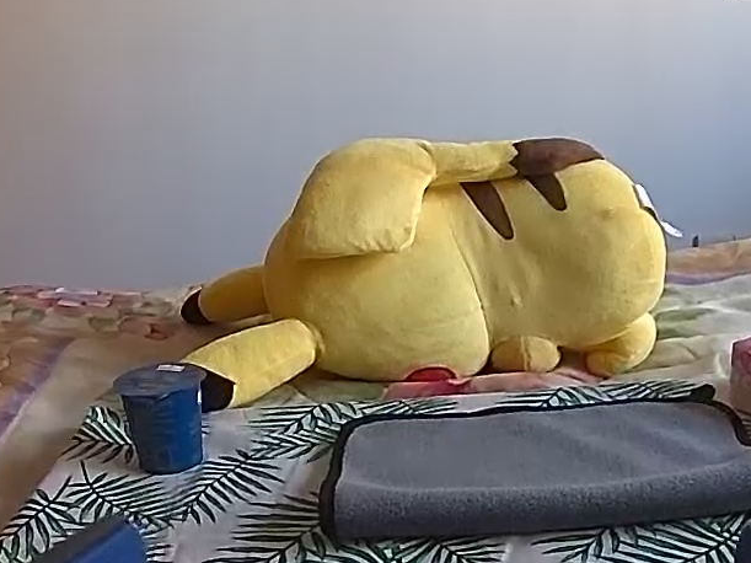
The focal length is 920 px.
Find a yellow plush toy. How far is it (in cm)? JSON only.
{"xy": [461, 257], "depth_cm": 84.3}
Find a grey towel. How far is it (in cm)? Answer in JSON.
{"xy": [509, 468], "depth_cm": 59.8}
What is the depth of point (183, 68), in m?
1.767
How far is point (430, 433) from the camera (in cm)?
66.4
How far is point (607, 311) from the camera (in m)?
0.849
